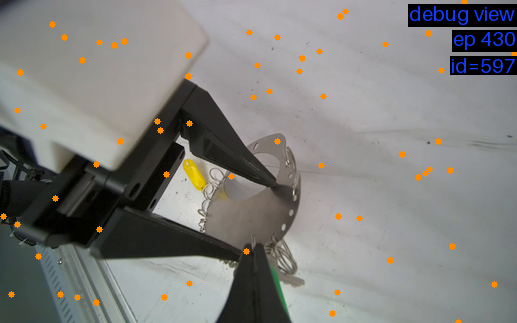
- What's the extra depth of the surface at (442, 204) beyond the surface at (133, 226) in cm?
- around 9.7 cm
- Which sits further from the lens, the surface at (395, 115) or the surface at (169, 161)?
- the surface at (395, 115)
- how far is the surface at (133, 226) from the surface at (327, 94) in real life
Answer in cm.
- around 23.9 cm
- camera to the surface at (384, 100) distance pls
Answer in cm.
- around 21.3 cm
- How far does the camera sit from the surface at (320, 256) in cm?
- around 20.6 cm
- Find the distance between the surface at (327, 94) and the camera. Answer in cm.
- around 23.5 cm
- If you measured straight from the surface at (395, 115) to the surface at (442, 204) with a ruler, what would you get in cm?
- around 9.5 cm
